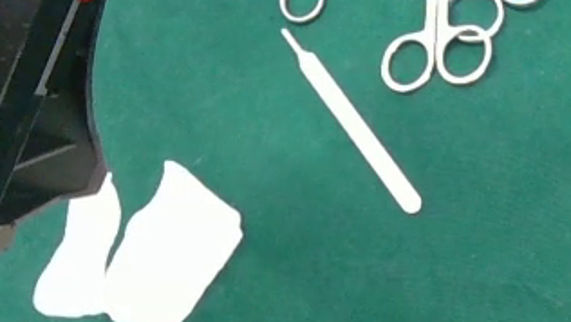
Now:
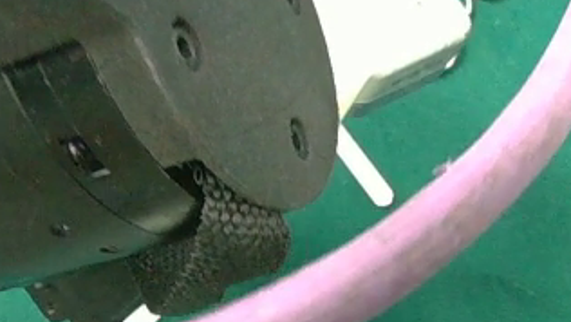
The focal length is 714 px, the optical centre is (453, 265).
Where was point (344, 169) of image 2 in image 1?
[372, 174]
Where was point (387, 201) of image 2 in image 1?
[415, 209]
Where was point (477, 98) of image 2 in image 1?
[508, 107]
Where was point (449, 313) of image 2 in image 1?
[476, 321]
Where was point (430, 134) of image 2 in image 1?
[460, 142]
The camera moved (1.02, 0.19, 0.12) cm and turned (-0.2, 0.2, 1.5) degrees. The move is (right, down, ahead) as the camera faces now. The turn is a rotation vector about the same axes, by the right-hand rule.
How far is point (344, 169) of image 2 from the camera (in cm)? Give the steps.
In image 1: (372, 174)
Lens distortion: small
Without the rotation = (372, 174) rotated by (0.2, -0.2, -1.5) degrees = (367, 174)
Disparity in x = 367 − 344 = 23 px
Pixels from centre = 367 − 453 = -86 px
Depth = (focal length × move right − pixels from centre × move ahead) ÷ disparity = (714 × 1.02 − (-86) × 0.12) ÷ 23 = (728.28 − (-10.32)) ÷ 23 = 738.6 ÷ 23 = 32.1 cm
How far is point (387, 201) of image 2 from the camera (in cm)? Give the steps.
In image 1: (415, 209)
Lens distortion: small
Without the rotation = (415, 209) rotated by (0.2, -0.2, -1.5) degrees = (411, 208)
Disparity in x = 411 − 387 = 24 px
Pixels from centre = 411 − 453 = -42 px
Depth = (focal length × move right − pixels from centre × move ahead) ÷ disparity = (714 × 1.02 − (-42) × 0.12) ÷ 24 = (728.28 − (-5.04)) ÷ 24 = 733.32 ÷ 24 = 30.6 cm
